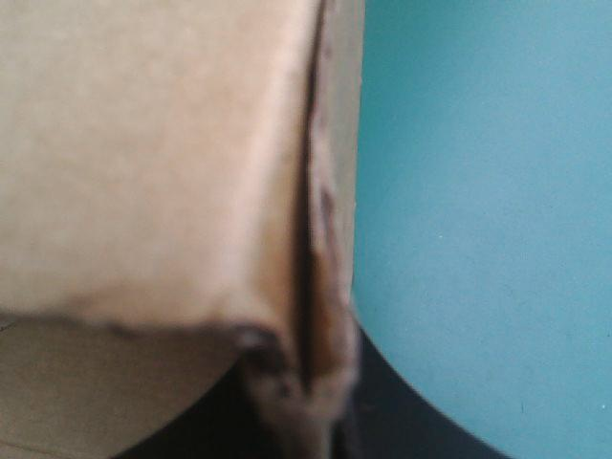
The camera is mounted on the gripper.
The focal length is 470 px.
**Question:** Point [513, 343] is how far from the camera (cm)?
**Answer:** Around 21.4 cm.

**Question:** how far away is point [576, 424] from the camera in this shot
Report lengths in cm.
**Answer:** Around 19.8 cm.

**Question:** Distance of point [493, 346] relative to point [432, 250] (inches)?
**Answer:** Around 2.0 in.

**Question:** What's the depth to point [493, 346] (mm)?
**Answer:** Around 215 mm.

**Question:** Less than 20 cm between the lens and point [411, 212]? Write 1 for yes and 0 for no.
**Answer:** 0

